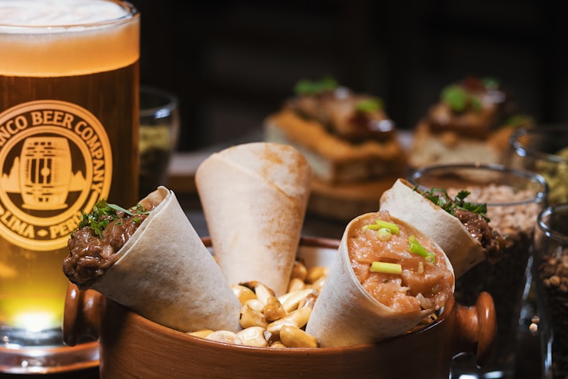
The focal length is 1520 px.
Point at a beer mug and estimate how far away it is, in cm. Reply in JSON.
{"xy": [5, 163], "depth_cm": 60.6}
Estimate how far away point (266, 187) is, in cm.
60.0
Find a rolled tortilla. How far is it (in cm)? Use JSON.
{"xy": [171, 273], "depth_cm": 54.0}
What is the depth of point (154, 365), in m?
0.536
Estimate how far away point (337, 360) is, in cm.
52.1
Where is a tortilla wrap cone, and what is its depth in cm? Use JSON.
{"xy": [254, 210], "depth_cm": 60.1}
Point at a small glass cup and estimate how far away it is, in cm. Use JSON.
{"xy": [499, 276], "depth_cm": 63.3}
